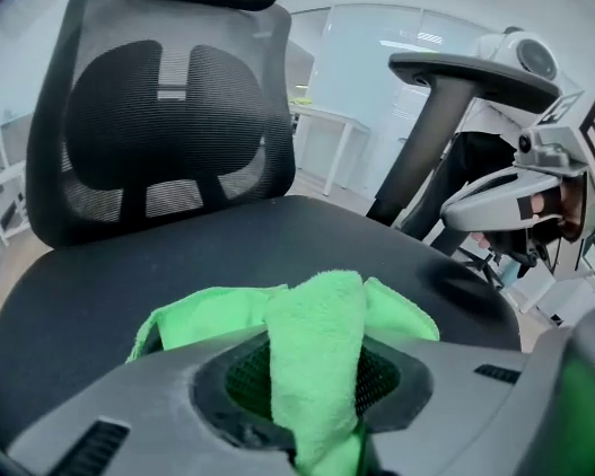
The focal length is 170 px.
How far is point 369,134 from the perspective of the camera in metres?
1.738

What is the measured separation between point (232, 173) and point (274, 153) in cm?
9.4

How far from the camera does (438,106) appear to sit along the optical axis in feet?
0.516

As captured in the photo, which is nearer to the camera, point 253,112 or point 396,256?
point 396,256

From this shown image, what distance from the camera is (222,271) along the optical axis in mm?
161

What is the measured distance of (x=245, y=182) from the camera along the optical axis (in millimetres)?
338

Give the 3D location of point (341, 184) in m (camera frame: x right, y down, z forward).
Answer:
(0.558, -0.693, 2.092)

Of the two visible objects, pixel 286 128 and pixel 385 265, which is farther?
pixel 286 128

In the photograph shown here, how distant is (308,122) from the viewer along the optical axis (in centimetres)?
207.0

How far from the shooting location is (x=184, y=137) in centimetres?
22.9

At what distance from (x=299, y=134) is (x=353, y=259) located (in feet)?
8.306

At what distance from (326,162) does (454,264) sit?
2.240 meters

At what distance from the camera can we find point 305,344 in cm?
7.3

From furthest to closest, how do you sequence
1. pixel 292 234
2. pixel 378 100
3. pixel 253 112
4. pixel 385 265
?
pixel 378 100 → pixel 253 112 → pixel 292 234 → pixel 385 265

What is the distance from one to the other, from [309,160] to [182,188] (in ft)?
7.476

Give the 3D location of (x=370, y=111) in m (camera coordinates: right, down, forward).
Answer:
(0.830, -1.498, 1.620)

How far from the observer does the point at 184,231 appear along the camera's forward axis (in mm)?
208
